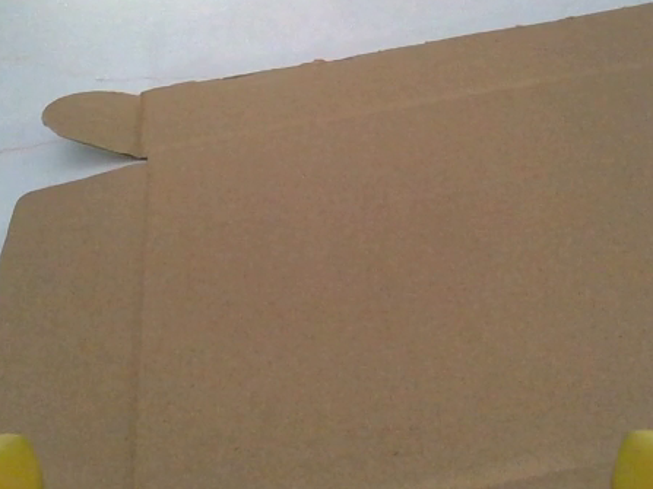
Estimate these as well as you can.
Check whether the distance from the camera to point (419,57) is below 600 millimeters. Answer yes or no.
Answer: yes
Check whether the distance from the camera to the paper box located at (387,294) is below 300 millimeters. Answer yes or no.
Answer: yes
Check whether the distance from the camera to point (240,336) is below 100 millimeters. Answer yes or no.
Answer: no
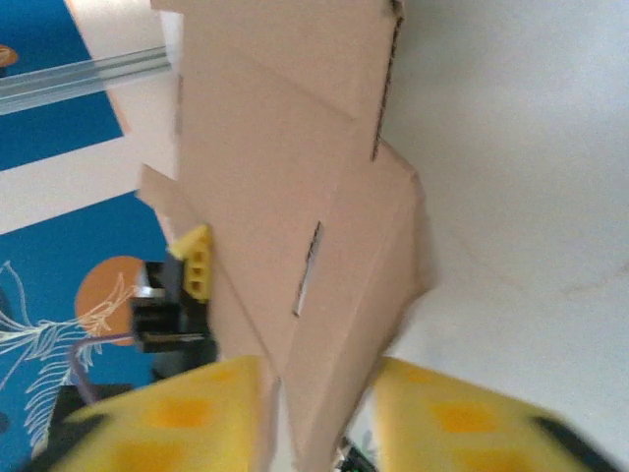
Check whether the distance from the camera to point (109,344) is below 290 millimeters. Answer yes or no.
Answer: no
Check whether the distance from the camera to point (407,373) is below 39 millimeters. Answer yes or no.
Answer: no
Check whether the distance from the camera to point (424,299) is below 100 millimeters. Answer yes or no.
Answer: no
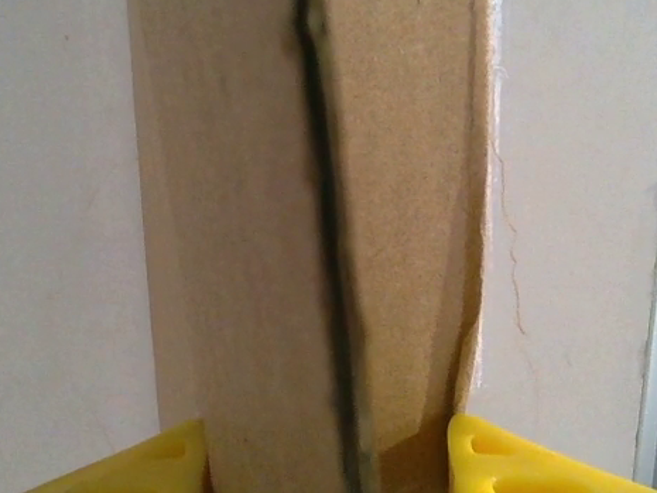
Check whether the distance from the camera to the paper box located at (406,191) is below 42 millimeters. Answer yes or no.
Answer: no
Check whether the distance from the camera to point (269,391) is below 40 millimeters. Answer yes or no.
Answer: no
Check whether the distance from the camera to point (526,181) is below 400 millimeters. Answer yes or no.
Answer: yes
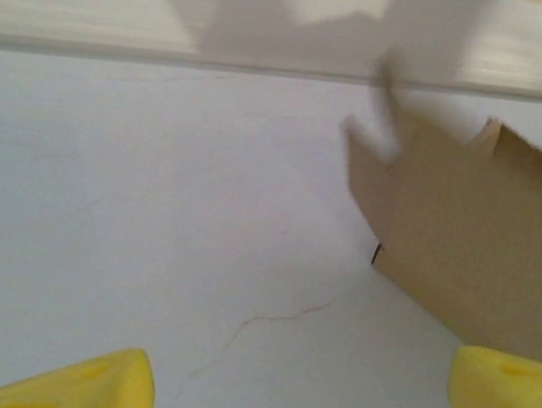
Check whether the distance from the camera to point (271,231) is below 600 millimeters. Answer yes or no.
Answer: yes
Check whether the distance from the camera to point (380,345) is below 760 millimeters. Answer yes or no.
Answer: yes
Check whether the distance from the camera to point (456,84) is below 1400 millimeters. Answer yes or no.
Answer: yes
